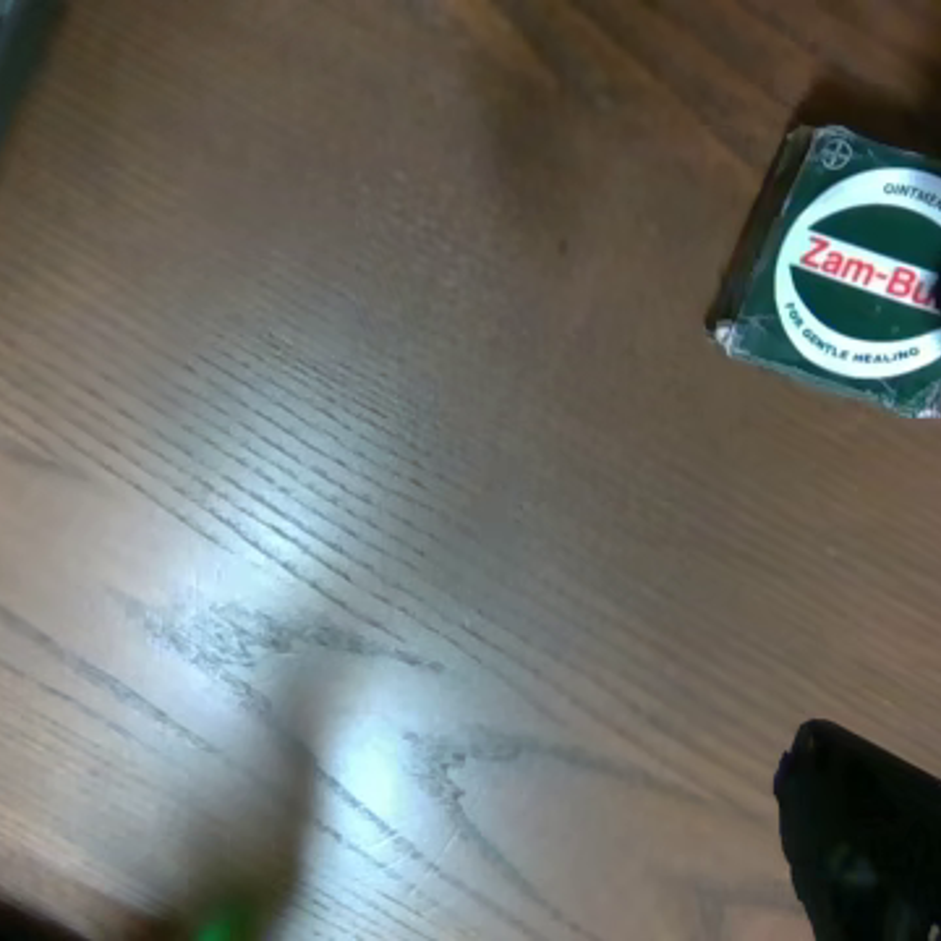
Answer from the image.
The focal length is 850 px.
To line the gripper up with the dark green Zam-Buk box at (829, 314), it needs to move 0.129 metres right.
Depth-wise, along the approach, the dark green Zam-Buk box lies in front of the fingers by 0.158 metres.
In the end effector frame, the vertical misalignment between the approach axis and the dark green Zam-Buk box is 0.009 metres up.
